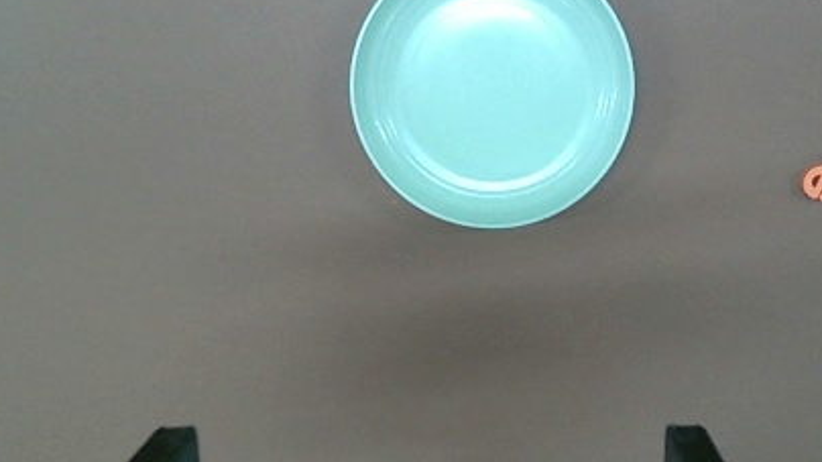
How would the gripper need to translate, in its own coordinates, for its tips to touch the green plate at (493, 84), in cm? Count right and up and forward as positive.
1.6, 7.0, 40.9
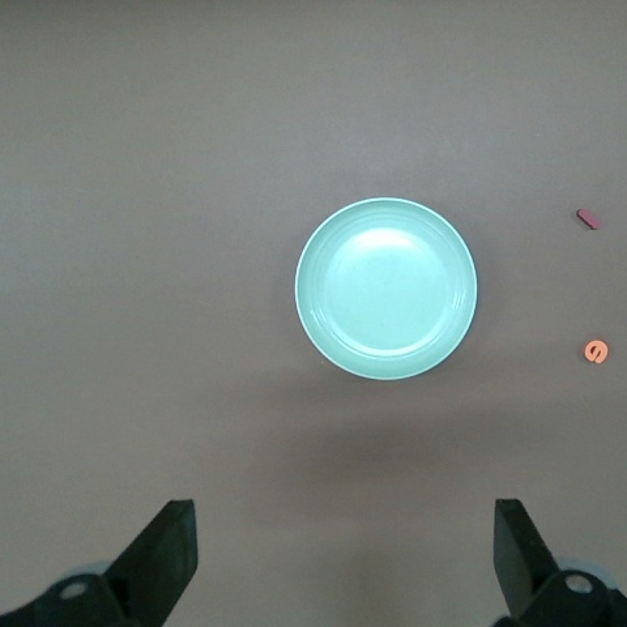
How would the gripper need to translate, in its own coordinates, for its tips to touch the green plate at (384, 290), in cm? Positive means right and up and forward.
1.6, 5.9, 41.0
